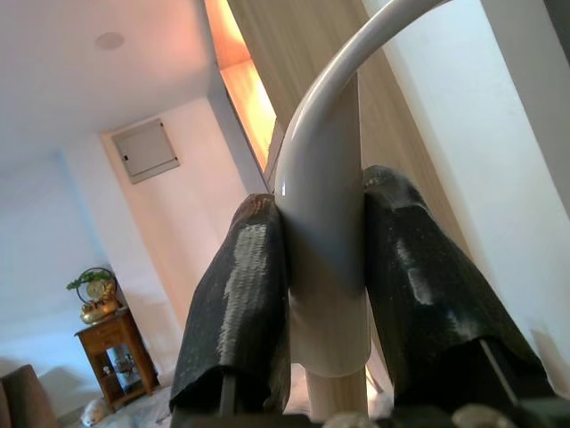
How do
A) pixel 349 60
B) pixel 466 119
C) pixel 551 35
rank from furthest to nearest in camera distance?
pixel 466 119
pixel 551 35
pixel 349 60

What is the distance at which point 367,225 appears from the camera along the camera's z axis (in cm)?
8.2

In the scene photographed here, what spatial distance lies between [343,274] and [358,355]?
29mm

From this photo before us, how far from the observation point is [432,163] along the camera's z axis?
1230 millimetres

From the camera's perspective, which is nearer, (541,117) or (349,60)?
(349,60)

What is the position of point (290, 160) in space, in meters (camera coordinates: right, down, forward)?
(0.002, -0.011, 0.077)

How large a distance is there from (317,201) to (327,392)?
59 mm

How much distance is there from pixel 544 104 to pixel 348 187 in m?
0.98

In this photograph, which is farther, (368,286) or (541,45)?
(541,45)

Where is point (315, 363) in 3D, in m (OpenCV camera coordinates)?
(0.009, 0.042, 0.098)

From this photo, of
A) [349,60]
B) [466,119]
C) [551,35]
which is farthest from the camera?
[466,119]

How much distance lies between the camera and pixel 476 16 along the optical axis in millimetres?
883

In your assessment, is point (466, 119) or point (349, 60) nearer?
point (349, 60)

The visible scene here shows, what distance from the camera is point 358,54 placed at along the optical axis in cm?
6.7

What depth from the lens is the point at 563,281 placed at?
35.27 inches

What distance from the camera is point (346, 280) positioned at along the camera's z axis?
0.09 m

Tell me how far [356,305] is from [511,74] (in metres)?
1.00

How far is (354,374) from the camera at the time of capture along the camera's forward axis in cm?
10.0

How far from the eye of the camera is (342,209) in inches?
3.11

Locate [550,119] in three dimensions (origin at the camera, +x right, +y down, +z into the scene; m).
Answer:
(0.619, -0.209, 0.819)

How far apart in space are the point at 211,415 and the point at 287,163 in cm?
6.5

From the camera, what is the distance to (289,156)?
0.254ft
